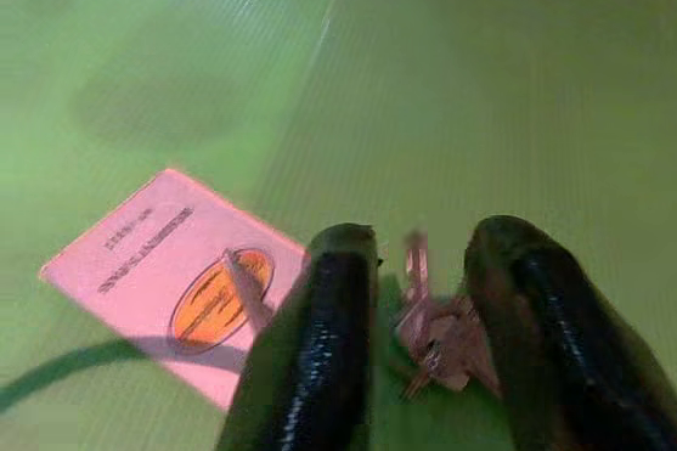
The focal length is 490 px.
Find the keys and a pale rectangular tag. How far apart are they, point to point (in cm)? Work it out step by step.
Keys: at (435, 337), depth ~ 15.2 cm
Pale rectangular tag: at (171, 276), depth ~ 15.7 cm
Gap across the image ~ 8.6 cm
Depth gap = 15.7 - 15.2 = 0.5 cm
Distance = sqrt(gap across the image**2 + depth gap**2) = sqrt(8.6**2 + 0.5**2) = 8.6 cm
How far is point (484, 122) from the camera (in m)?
0.23
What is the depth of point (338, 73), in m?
0.23
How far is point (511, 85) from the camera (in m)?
0.24
